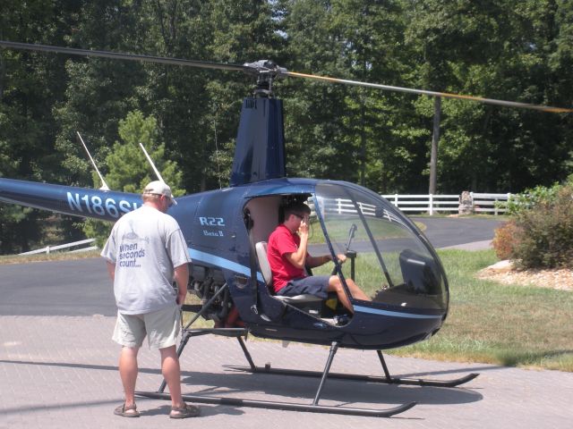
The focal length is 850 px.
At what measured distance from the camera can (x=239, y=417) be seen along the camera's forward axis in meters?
6.98

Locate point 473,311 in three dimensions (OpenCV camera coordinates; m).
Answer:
(2.81, 1.46, 12.84)

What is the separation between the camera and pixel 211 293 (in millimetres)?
8258

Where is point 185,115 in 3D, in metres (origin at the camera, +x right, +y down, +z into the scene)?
(-5.95, -5.85, 50.41)

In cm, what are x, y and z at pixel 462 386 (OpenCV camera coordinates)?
(171, 168, 830)

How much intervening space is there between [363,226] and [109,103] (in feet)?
136

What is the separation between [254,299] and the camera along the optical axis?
769 cm

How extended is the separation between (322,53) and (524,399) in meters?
46.1

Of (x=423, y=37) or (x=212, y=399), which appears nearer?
(x=212, y=399)

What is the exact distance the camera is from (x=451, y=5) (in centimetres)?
4528

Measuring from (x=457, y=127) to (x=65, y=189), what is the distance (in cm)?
4652

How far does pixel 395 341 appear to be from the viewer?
7375 millimetres

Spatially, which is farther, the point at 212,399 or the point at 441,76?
the point at 441,76

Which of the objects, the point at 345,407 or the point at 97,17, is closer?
the point at 345,407

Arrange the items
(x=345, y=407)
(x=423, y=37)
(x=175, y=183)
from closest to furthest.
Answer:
(x=345, y=407) → (x=175, y=183) → (x=423, y=37)

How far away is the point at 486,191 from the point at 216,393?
1966 inches

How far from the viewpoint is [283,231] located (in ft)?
25.3

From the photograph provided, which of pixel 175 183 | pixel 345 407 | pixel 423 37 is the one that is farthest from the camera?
pixel 423 37

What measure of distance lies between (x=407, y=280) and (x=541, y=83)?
4662cm

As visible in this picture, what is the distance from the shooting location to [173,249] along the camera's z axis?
6.81m

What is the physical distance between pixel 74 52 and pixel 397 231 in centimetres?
331

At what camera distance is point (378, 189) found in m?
64.0

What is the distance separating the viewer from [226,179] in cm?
4791
